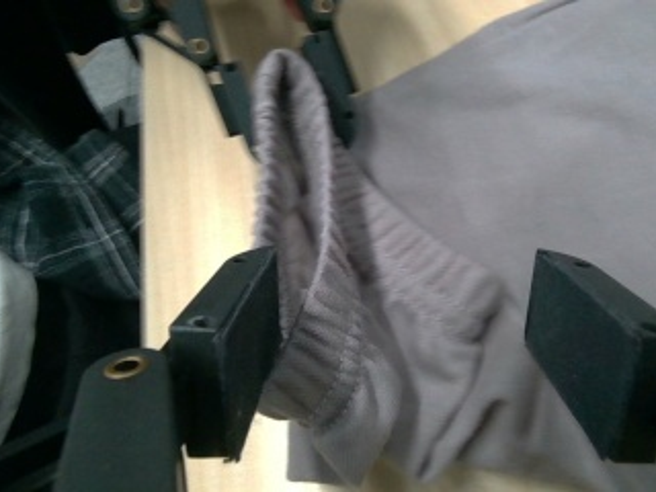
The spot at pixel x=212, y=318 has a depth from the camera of 7.0 centimetres.
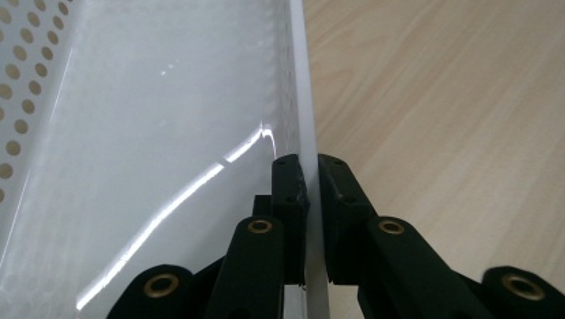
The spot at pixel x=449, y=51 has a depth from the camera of 21.1 centimetres.
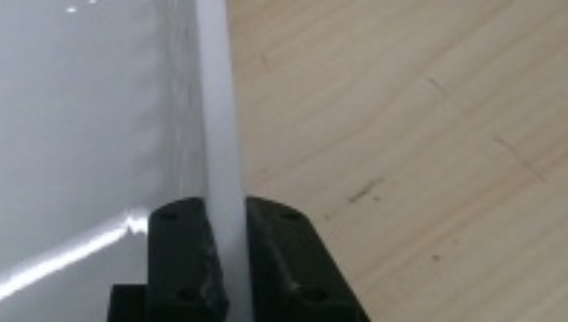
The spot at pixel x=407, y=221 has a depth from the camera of 18.2 centimetres.
